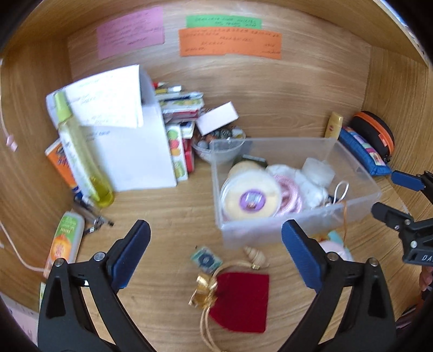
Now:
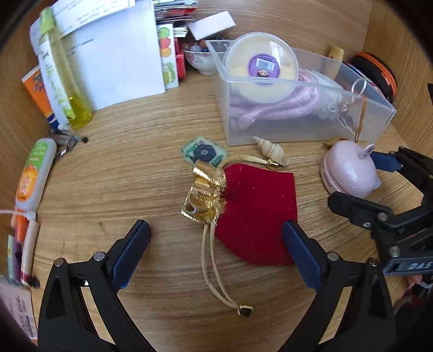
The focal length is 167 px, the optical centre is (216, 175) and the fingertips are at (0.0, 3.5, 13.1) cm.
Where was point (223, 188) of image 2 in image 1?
[215, 289]
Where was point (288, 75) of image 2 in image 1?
[272, 204]
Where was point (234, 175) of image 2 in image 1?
[223, 280]
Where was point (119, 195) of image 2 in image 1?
[145, 280]
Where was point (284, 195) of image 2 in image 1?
[259, 290]
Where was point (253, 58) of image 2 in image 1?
[244, 194]
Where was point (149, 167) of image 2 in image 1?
[166, 263]
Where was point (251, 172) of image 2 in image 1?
[236, 276]
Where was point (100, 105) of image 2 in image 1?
[120, 187]
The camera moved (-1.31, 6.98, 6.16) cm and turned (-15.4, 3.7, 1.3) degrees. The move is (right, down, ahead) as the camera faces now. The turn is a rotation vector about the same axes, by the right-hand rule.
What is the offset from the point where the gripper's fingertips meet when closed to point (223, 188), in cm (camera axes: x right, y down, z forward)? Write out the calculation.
Match in image 1: (215, 289)
Lens distortion: too large to triangulate
Estimated depth: about 10.6 cm
Right of the camera = (x - centre x) * depth / focal length = (223 - 216) * 10.6 / 167 = 0.4 cm
Down from the camera = (y - centre y) * depth / focal length = (188 - 175) * 10.6 / 167 = 0.8 cm
Offset = (right, down, depth) - fingertips = (0.4, 0.8, 10.6) - (0.0, 3.5, 13.1) = (0.4, -2.7, -2.5) cm
Is that point where the fingertips would close? no
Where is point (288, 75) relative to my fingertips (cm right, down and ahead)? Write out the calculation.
Match in image 1: (272, 204)
Lens distortion: too large to triangulate
Estimated depth: about 11.9 cm
Right of the camera: about 6.4 cm
Down from the camera: about -8.9 cm
Offset = (right, down, depth) - fingertips = (6.4, -8.9, 11.9) - (0.0, 3.5, 13.1) = (6.4, -12.4, -1.2) cm
Is that point where the fingertips would close? no
